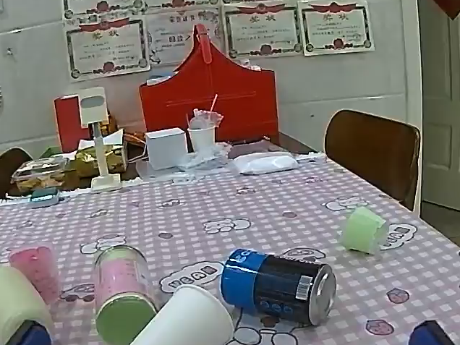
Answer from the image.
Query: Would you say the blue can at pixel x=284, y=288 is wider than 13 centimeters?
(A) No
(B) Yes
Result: A
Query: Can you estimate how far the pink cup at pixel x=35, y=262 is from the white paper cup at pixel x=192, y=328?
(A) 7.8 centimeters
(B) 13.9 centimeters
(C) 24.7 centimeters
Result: C
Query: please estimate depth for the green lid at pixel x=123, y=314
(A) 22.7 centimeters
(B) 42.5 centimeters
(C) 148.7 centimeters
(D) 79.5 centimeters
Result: B
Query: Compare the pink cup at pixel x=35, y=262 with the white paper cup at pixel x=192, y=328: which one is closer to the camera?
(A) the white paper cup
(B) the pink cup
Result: A
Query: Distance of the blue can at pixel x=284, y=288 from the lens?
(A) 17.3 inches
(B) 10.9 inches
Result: A
